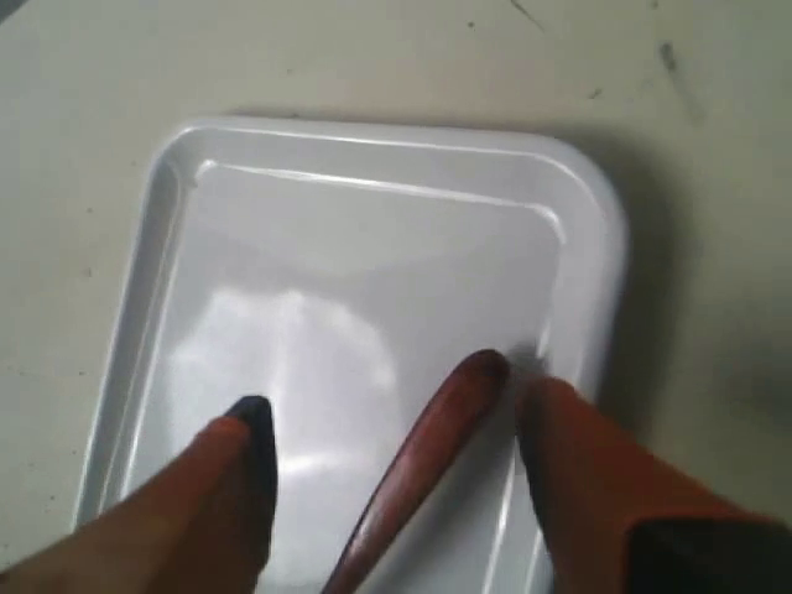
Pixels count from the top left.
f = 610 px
The left-right offset of the tray near (347,248) with respect to the end effector is 0.016 meters to the left.
Per the wrist feed, pointing the jaws at the tray near (347,248) needs a move up.
Depth aside, aligning with the handle near (426,464) needs a move of 0.007 meters to the right and 0.028 meters down.
In the gripper's forward direction, the gap from the tips to the tray near (347,248) measures 0.085 meters.
